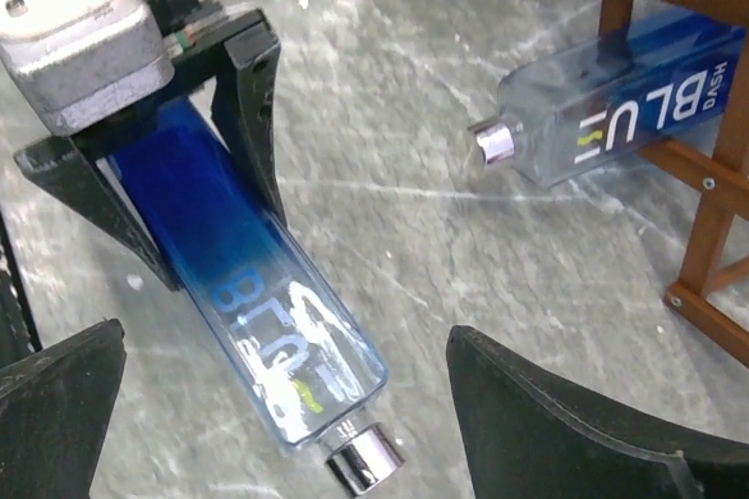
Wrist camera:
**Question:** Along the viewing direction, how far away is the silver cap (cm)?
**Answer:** Roughly 23.4 cm.

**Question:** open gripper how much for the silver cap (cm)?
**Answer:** Roughly 2.7 cm.

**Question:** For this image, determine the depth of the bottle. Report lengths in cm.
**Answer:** Roughly 26.2 cm.

